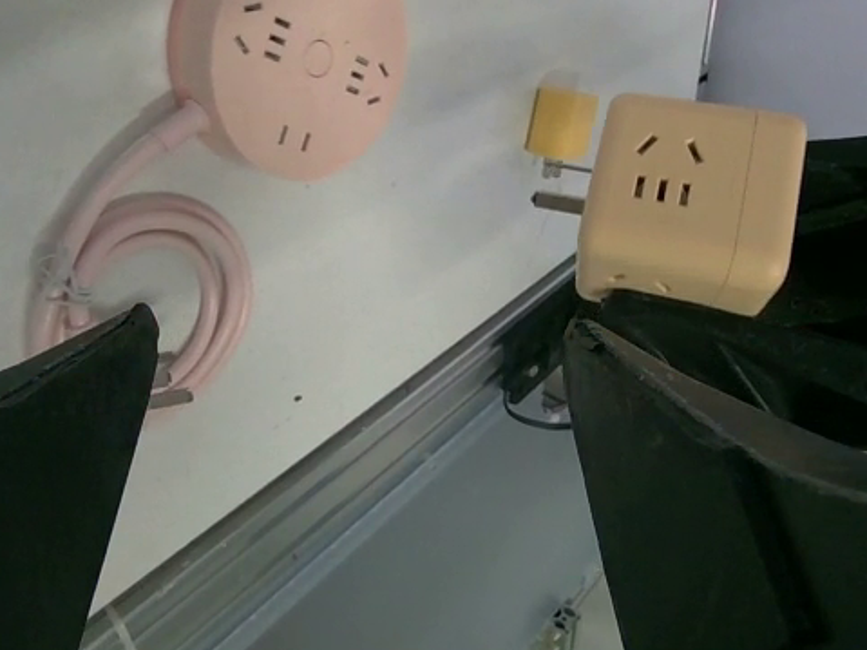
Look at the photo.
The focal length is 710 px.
Sliding a ruler held flat across the picture from its top edge downward, which of the beige cube-shaped plastic power socket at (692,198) or the round pink power strip does the ruler reach first?
the round pink power strip
If the gripper's shell got scuffed by the beige cube-shaped plastic power socket, which side, right or left in the camera's view, would the scuff most likely be on?
right
Should a planner that only sees the left half of the picture be able to grasp the round pink power strip?
yes
If you covered the left half of this photo with your hand, would most of the beige cube-shaped plastic power socket still be visible?
yes
Calling sorted(objects, key=lambda o: o.y) on pixel coordinates with y pointing down, which is last, the beige cube-shaped plastic power socket or the round pink power strip?
the beige cube-shaped plastic power socket
Looking at this photo's reflection in a mirror, which side of the picture is the round pink power strip on, right or left?
right
